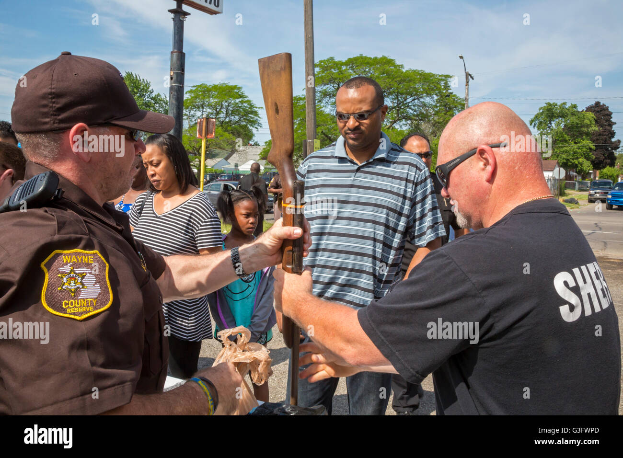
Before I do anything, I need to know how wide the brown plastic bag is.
0.170 meters
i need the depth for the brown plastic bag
1.156 meters
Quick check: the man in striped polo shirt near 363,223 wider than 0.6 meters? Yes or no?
no
